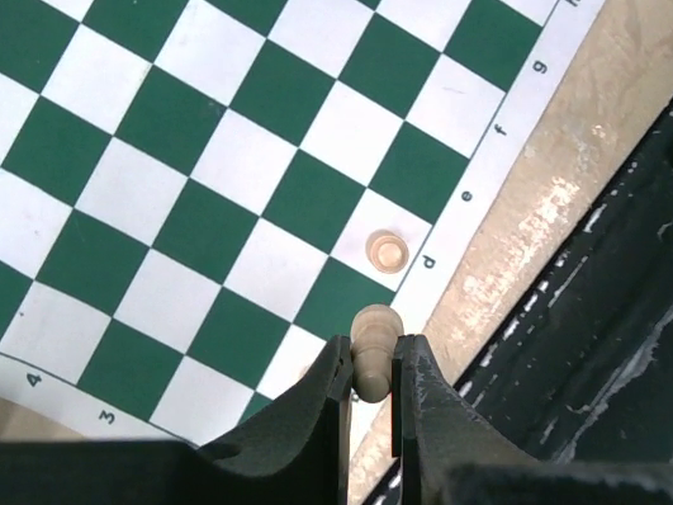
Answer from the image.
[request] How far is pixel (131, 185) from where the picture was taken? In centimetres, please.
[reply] 26.3 centimetres
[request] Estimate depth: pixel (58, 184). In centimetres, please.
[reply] 26.4 centimetres
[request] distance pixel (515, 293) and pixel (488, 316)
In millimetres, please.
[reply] 18 millimetres
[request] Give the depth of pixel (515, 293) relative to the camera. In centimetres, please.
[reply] 26.2 centimetres
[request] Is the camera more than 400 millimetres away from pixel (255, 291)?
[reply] no
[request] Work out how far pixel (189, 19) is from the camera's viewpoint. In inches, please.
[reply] 10.2 inches
